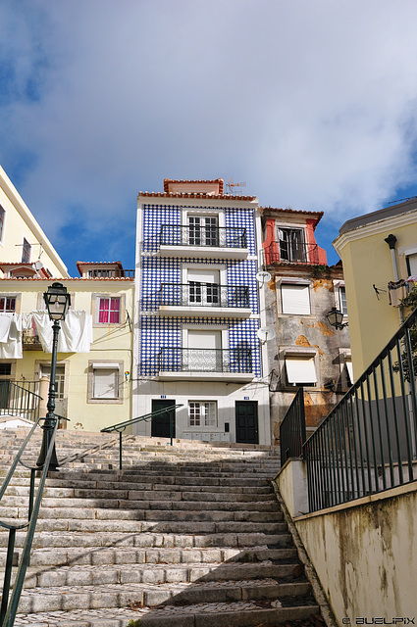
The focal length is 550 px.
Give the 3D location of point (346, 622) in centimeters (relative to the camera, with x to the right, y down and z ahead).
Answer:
(114, 255, 455)

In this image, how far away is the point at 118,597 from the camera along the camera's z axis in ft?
17.4

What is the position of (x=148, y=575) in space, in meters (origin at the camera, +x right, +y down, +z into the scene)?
(-0.64, 2.80, 5.89)

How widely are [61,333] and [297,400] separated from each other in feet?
56.3

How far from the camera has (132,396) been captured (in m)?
23.0

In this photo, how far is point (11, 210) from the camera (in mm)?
26812

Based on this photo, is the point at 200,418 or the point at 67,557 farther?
the point at 200,418

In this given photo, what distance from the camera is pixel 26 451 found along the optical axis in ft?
38.3

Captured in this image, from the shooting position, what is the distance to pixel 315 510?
6.26 m

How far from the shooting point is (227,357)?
23.9 m

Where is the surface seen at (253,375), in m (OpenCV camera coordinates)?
(1.90, 2.63, 23.27)

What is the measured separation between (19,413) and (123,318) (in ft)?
20.5

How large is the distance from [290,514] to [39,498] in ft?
11.8

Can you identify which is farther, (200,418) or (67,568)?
(200,418)

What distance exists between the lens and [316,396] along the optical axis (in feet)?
77.3

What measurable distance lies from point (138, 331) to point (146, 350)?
36.5 inches

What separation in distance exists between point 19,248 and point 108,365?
865 centimetres

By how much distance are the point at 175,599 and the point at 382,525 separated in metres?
2.66

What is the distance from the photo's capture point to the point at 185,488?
29.9ft

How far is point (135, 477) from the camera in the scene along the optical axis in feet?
31.4
